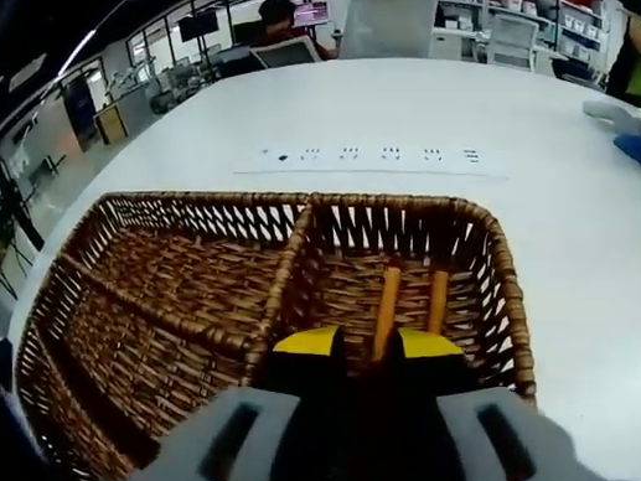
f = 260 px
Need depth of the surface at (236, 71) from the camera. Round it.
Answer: Somewhere near 344 centimeters.
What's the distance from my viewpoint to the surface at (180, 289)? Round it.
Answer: It's 17 centimeters away.
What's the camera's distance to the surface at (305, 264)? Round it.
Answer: Somewhere near 13 centimeters.
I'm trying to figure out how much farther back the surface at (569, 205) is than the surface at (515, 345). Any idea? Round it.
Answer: Just about 9 centimeters.
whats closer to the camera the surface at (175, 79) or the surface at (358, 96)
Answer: The surface at (358, 96) is in front.
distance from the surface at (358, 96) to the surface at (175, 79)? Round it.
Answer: Somewhere around 557 centimeters.
